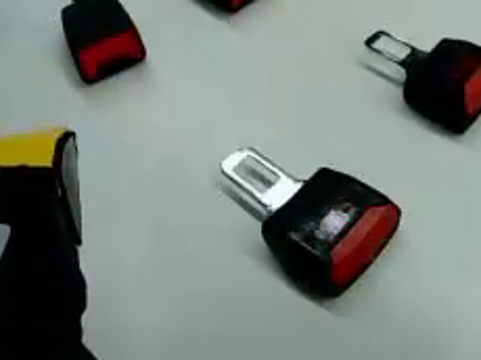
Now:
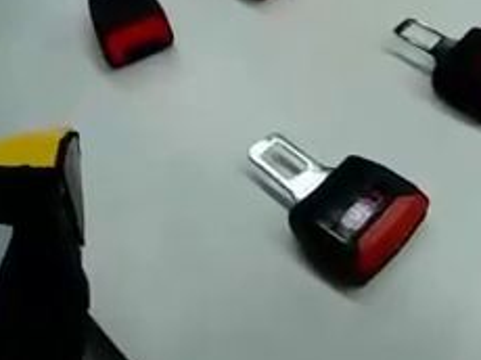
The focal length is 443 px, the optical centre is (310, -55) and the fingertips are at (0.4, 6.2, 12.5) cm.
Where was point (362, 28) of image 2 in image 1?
[333, 40]
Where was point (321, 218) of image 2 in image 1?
[294, 230]
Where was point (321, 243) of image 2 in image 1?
[294, 255]
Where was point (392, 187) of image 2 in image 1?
[363, 198]
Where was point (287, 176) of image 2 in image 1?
[260, 189]
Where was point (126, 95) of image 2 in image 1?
[99, 110]
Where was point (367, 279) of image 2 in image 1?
[341, 290]
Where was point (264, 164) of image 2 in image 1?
[237, 177]
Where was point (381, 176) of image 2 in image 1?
[353, 188]
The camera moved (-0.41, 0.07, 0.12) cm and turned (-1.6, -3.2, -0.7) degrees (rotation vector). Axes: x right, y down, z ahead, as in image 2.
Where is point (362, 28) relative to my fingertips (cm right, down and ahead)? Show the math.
Match in image 1: (333, 40)
Lens distortion: small
Corrected for the turn = (333, 40) rotated by (1.6, 3.2, 0.7) degrees = (357, 28)
Disparity in x = 357 − 362 = -5 px, too small to triangulate
Depth by eye ≈ 30.4 cm
Right of the camera = (x − centre x) × depth / focal length = (362 − 310) × 30.4 / 443 = 3.6 cm
Down from the camera = (y − centre y) × depth / focal length = (28 − (-55)) × 30.4 / 443 = 5.7 cm
From the fingertips = (right, down, depth) − fingertips = (3.6, 5.7, 30.4) − (0.4, 6.2, 12.5) = (3.2, -0.5, 17.9) cm
Would closing now pinch that exact spot? no
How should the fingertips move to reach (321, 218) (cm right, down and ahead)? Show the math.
Match in image 1: (294, 230)
Lens distortion: too large to triangulate
Depth by eye ≈ 16.0 cm
Right of the camera ≈ 0.4 cm
Down from the camera ≈ 11.5 cm
From the fingertips = (right, down, depth) − fingertips = (0.4, 11.5, 16.0) − (0.4, 6.2, 12.5) = (0.0, 5.3, 3.5) cm
Would closing now pinch that exact spot? no
